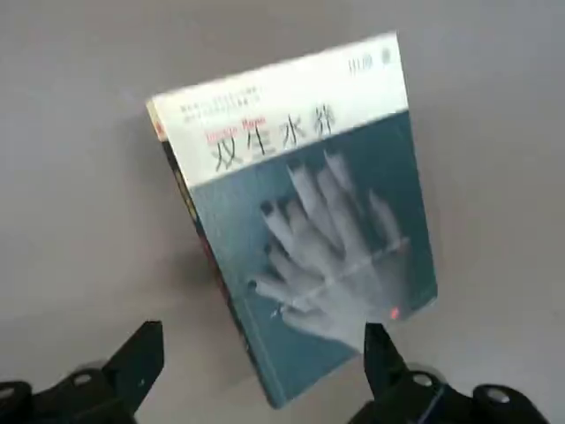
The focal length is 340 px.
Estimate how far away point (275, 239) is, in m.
0.217
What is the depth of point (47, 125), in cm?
19.7
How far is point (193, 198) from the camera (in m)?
0.188
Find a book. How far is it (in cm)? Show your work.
Pixel: (291, 156)
Opposite edges: (270, 65), (348, 358)
Apparent span = sqrt((348 - 270)^2 + (358 - 65)^2) = 303 px
True span ≈ 20.8 cm
Depth = focal length * true span / apparent span = 340 * 20.8 / 303 = 23.3 cm
